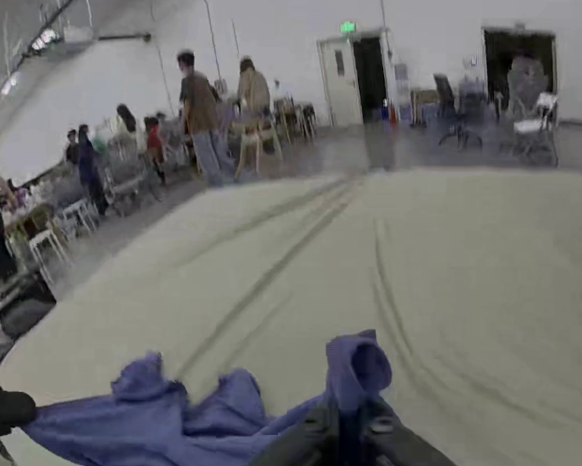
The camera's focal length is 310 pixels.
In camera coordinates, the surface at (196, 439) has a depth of 34.9 centimeters.
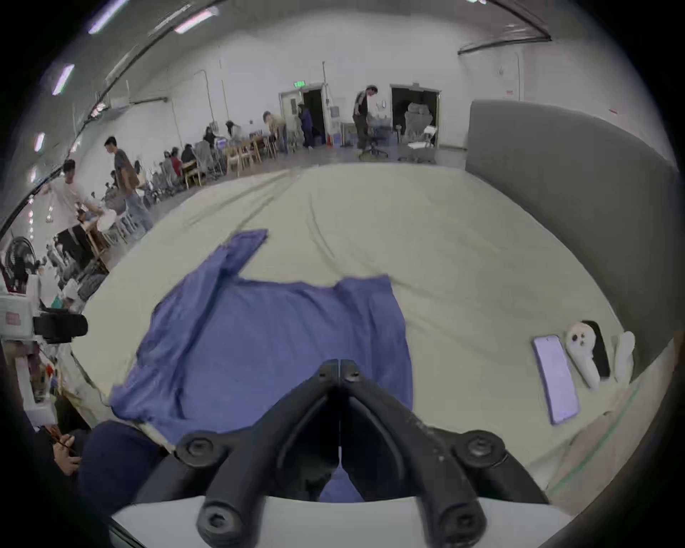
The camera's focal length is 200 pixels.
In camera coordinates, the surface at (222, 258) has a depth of 45.9 centimeters.
